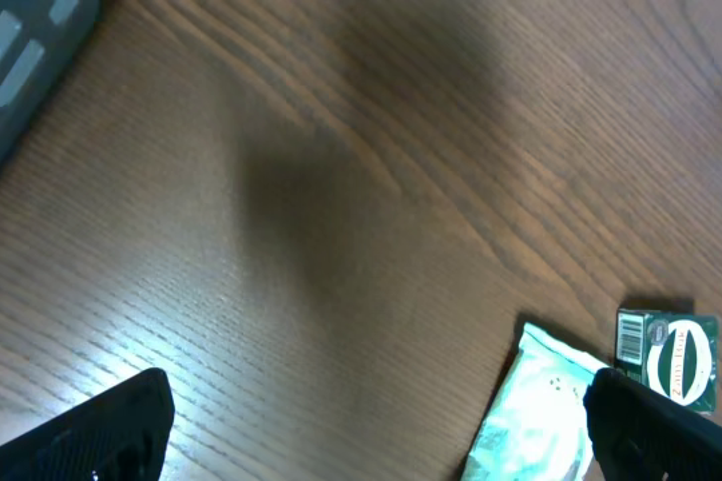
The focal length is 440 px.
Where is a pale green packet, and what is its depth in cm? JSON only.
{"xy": [534, 445], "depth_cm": 23.9}
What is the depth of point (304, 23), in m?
0.23
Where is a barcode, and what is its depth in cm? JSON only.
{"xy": [629, 346], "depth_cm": 27.9}
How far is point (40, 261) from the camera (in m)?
0.20
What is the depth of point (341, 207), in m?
0.24
